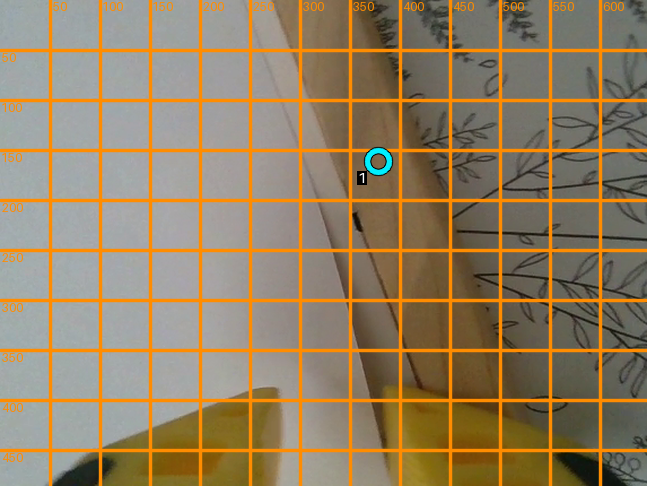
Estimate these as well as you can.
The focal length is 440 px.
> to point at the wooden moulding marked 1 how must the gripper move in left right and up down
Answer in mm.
You'd go 10 mm to the right and 48 mm up.
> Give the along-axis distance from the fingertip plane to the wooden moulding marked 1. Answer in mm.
Something like 19 mm.
